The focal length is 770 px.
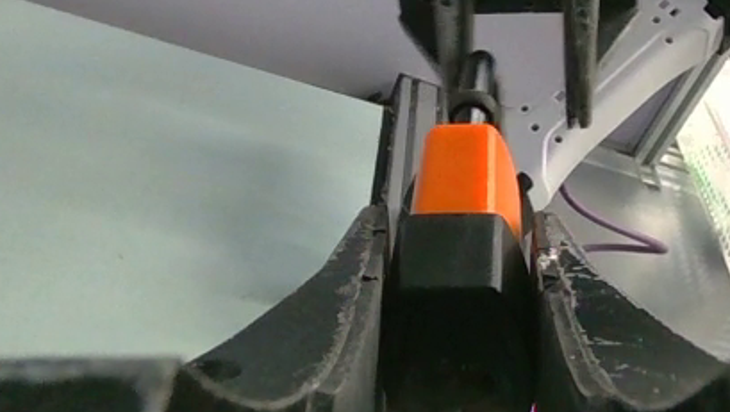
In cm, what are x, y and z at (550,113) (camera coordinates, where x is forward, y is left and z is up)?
(52.5, -13.1, 6.5)

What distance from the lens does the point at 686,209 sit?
2.681 ft

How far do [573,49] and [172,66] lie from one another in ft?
2.077

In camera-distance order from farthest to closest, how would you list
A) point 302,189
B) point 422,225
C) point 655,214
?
point 655,214, point 302,189, point 422,225

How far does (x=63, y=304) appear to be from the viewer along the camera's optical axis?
21.42 inches

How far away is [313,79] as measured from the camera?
856 millimetres

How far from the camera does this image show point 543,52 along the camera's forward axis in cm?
80.6

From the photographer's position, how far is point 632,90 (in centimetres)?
51.6

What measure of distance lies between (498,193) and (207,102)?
2.082 feet

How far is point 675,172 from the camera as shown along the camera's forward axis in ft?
2.842

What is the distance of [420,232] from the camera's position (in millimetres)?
118

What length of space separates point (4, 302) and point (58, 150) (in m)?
0.149

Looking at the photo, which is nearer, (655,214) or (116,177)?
(116,177)

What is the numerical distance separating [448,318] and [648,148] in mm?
828

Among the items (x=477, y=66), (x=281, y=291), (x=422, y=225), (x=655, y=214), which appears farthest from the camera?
(x=655, y=214)

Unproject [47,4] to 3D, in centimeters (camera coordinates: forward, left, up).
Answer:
(82.5, 32.3, 20.9)

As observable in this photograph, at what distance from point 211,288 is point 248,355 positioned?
1.677 ft

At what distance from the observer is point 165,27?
830 millimetres

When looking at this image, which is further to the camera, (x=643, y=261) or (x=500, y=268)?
(x=643, y=261)

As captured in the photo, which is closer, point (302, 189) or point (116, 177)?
point (116, 177)

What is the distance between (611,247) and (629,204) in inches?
3.22

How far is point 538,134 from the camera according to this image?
521 mm

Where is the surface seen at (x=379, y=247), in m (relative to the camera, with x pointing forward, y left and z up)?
(0.122, -0.003, -0.006)
